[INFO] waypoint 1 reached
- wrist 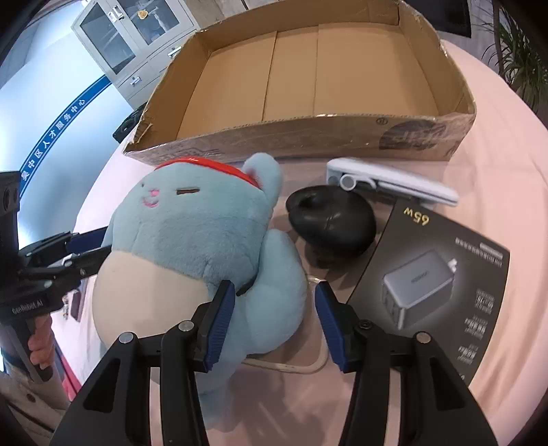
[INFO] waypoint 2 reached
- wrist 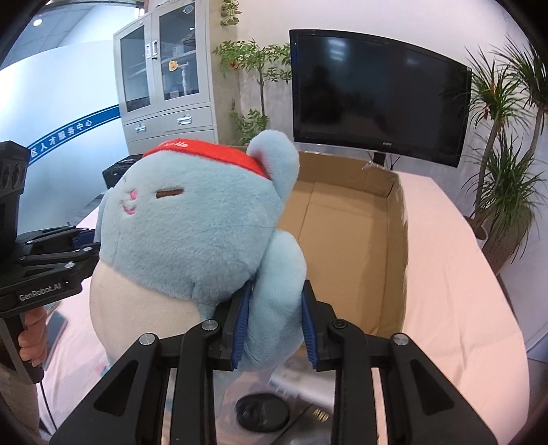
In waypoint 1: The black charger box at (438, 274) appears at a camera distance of 3.5 inches.
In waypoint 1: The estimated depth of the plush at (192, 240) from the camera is 4.3 inches.
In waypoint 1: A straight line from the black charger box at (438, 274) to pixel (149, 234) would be 6.5 inches long.
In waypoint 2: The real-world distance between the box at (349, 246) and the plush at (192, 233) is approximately 12.6 inches.
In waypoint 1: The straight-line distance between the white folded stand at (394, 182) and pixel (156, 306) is 6.9 inches.
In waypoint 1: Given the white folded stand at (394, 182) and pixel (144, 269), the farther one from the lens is the white folded stand at (394, 182).
